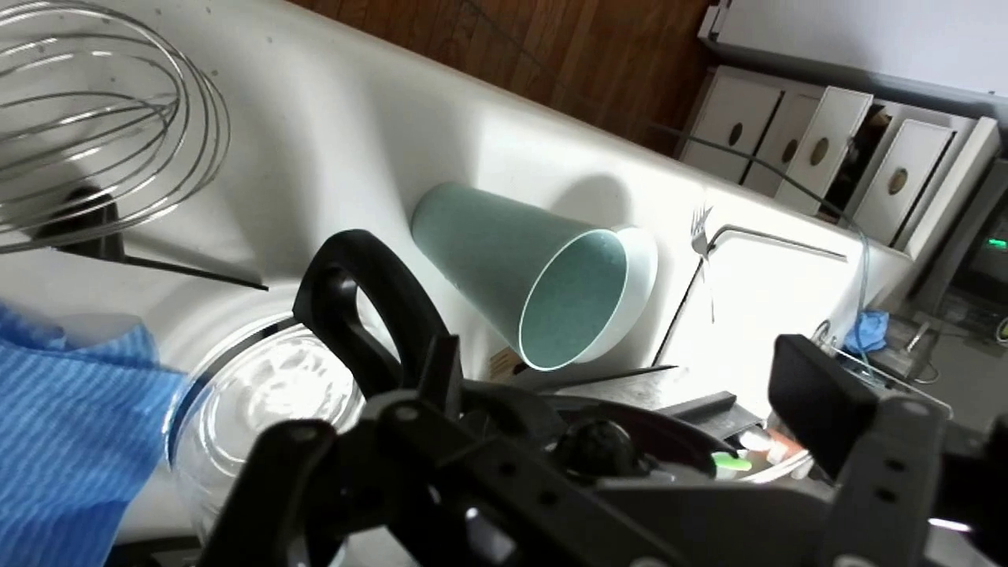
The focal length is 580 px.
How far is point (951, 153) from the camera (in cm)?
159.0
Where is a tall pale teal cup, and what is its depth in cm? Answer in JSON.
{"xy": [533, 264], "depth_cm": 29.9}
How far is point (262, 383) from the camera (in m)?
0.36
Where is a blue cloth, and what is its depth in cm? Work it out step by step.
Position in the image: (872, 320)
Edges: (863, 352), (868, 311)
Size in the image = √((868 − 863)² + (352 − 311)²) = 41 px
True size ≈ 10.4 cm
Depth = focal length × true size / size in the image = 580 × 10.4 / 41 = 147.1 cm
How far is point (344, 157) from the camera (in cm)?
33.4
